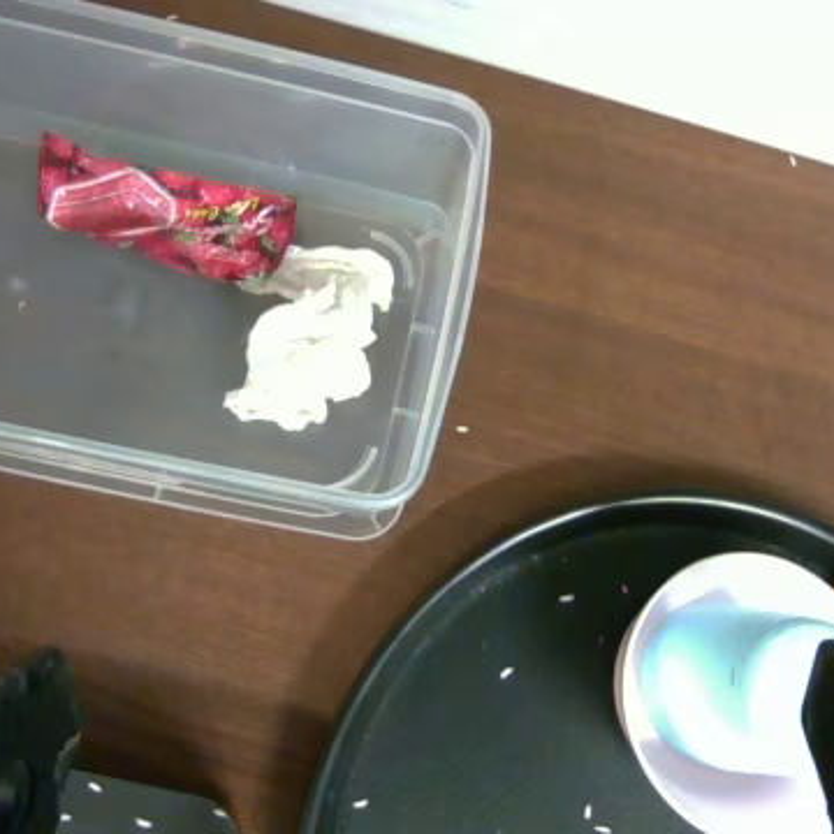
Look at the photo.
> how should the end effector move to reach the round black tray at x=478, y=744, relative to itself
Right by 1.4 cm, down by 21.6 cm and forward by 17.4 cm.
> Say how far the tool tip is from the white tissue.
28.5 cm.
> Tell me if the tool tip is pointed at the red wrapper with no more than 4.9 cm of miss. Reply YES or NO.
NO.
